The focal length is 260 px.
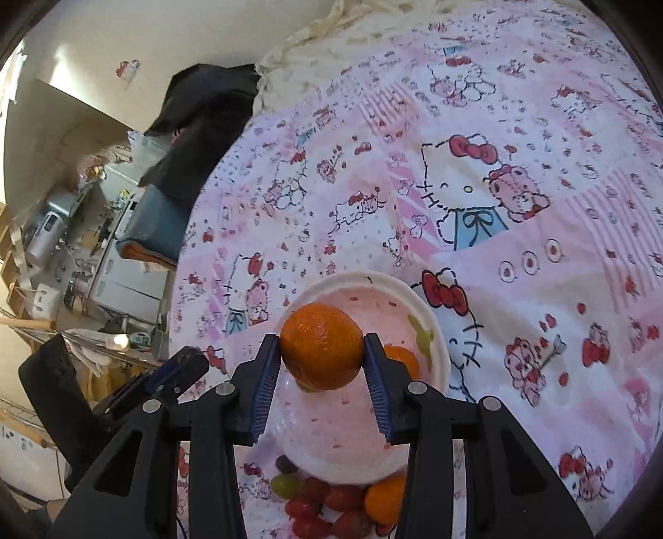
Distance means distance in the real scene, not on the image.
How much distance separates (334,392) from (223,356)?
0.190 metres

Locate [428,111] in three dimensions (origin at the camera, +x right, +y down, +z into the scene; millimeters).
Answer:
(136, -207, 254)

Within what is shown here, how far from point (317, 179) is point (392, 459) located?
0.357m

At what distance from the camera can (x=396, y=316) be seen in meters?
0.216

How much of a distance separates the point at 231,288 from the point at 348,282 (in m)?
0.220

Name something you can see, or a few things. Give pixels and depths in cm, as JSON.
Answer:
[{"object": "plate", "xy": [431, 319], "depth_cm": 17.8}]

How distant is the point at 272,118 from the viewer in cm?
61.7

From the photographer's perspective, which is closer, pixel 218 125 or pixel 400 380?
pixel 400 380

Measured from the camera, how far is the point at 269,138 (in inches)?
21.73

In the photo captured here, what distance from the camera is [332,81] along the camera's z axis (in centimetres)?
52.0

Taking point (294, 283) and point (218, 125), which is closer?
point (294, 283)

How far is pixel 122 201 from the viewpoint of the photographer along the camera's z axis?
2248mm

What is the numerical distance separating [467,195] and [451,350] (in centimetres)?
13.6

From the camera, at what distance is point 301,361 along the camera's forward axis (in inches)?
4.30

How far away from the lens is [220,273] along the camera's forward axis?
1.335 ft

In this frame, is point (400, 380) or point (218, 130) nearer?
point (400, 380)

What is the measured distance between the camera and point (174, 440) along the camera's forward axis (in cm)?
5.9

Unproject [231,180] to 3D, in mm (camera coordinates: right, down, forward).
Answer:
(-195, -205, 503)
